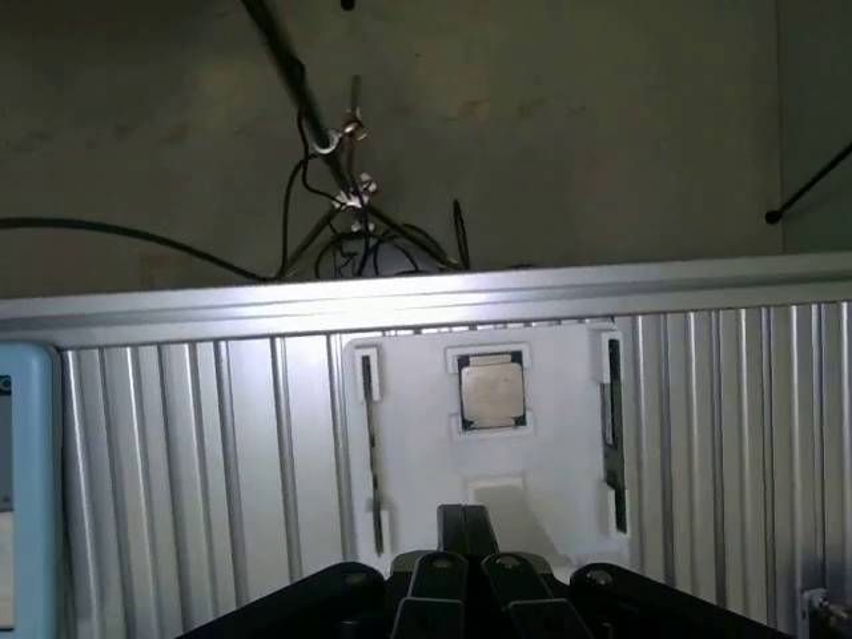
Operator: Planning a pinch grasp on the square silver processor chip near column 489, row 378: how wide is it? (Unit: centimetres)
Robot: 4.3cm.
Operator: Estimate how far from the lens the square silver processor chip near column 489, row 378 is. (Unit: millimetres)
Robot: 355mm.
